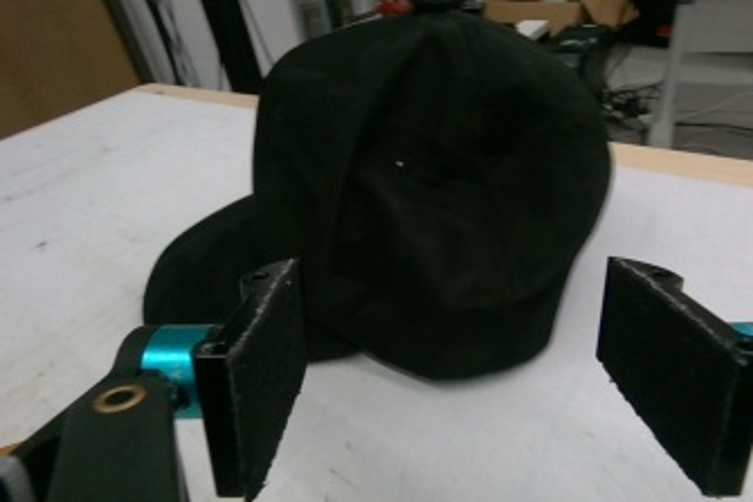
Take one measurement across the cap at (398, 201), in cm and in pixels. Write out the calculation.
Actual span ≈ 14.1 cm
Edge pixels: (254, 144), (569, 269)
Span in the image = √((569 − 254)² + (269 − 144)²) = 339 px
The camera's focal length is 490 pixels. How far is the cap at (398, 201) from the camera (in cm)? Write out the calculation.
Distance = focal length × actual span ÷ span in the image = 490 × 14.1 ÷ 339 = 20.4 cm
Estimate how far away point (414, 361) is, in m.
0.200
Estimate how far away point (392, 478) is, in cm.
17.0
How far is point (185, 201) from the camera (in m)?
0.365
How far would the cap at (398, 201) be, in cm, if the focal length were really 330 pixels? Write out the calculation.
Distance = focal length × actual span ÷ span in the image = 330 × 14.1 ÷ 339 = 13.7 cm
